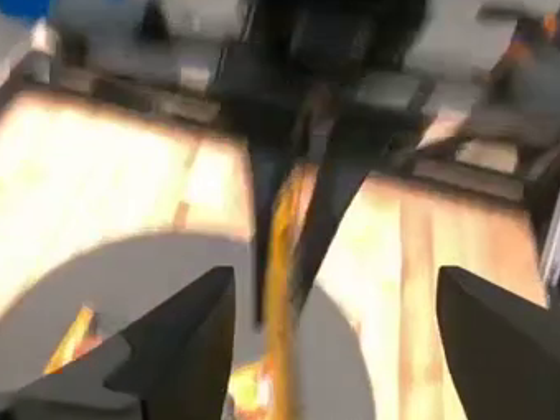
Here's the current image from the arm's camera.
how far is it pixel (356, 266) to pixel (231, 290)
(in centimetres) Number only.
55.2
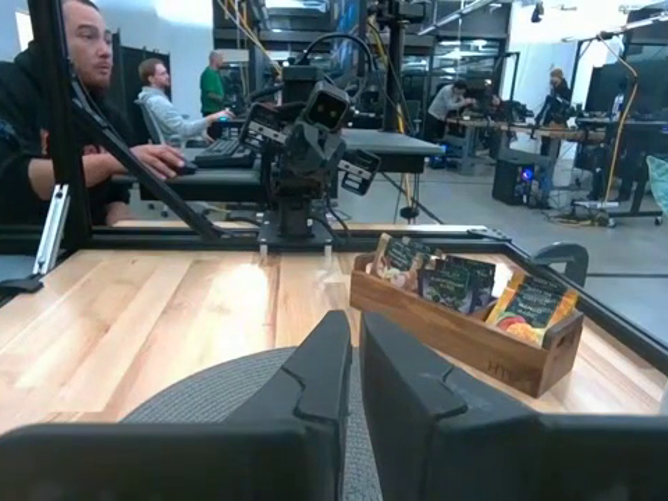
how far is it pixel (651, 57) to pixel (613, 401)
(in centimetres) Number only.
571.9
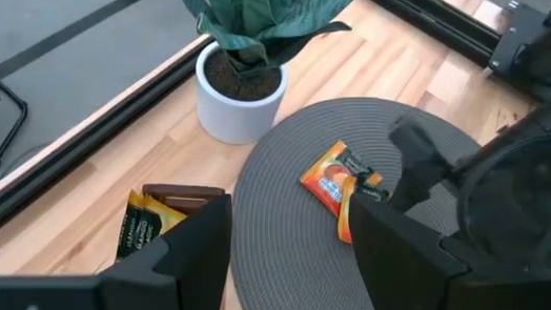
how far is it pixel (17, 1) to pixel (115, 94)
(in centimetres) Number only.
69.8
